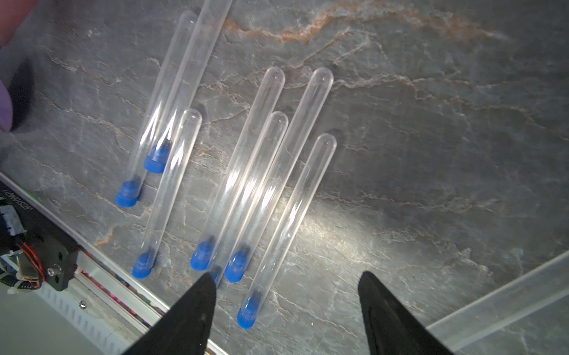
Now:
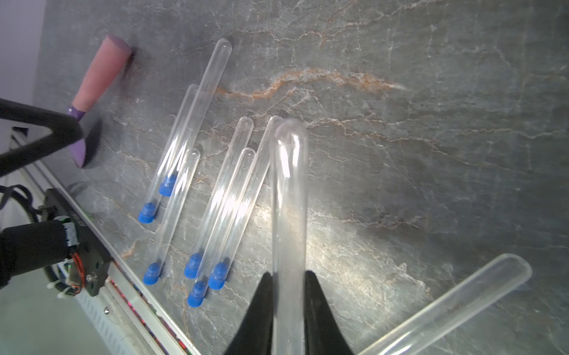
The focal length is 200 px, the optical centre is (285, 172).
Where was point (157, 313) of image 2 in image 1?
[152, 304]
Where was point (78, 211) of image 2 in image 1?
[17, 189]
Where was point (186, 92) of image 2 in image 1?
[177, 25]
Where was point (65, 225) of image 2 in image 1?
[1, 210]
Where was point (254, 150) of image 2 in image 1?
[287, 115]
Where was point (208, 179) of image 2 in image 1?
[215, 151]
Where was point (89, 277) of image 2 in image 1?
[51, 271]
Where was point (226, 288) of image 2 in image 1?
[245, 278]
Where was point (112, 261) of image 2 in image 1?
[80, 249]
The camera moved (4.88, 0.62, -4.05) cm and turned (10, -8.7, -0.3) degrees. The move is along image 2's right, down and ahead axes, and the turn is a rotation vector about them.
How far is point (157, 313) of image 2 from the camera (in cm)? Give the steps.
Same point in image 1: (152, 304)
Lens distortion: small, but non-square pixels can throw off triangulation
Depth by eye ≈ 25.2 cm
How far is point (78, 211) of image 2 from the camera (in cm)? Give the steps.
Same point in image 1: (17, 189)
Lens distortion: small
Without the rotation = (17, 189) rotated by (-10, 8.7, 0.3) degrees = (82, 218)
Disparity in y = 218 − 211 = 7 px, too small to triangulate
Depth by eye ≈ 31.9 cm
